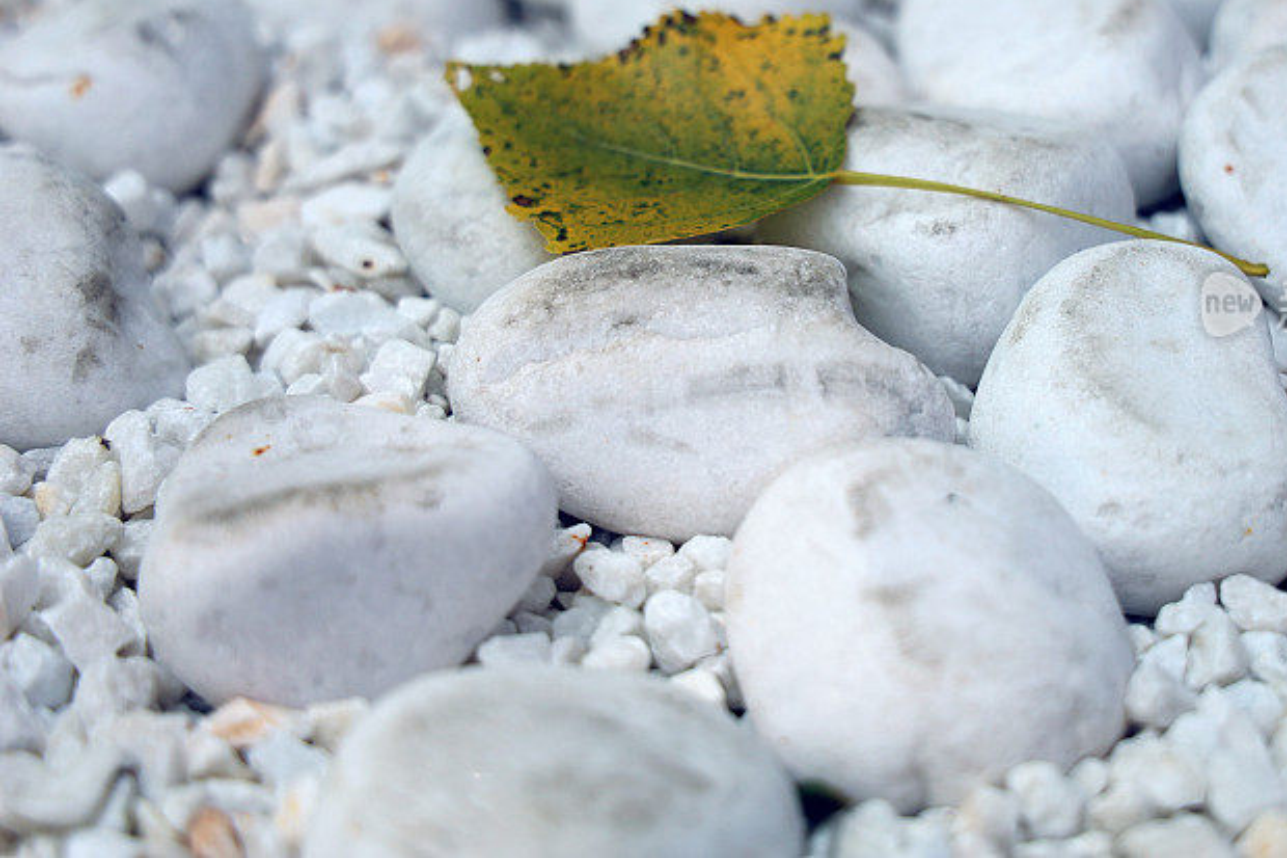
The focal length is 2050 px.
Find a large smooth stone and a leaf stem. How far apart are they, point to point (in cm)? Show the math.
Large smooth stone: at (681, 379), depth: about 24.0 cm
Leaf stem: at (1038, 208), depth: about 25.8 cm
Offset in the image plane: about 4.8 cm
Depth offset = 25.8 - 24.0 = 1.8 cm
Distance = sqrt(offset in the image plane^2 + depth offset^2) = sqrt(4.8^2 + 1.8^2) = 5.1 cm
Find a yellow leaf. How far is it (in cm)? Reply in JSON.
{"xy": [683, 131], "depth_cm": 26.5}
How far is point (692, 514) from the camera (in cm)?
24.0
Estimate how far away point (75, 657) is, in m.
0.227
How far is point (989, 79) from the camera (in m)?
0.295
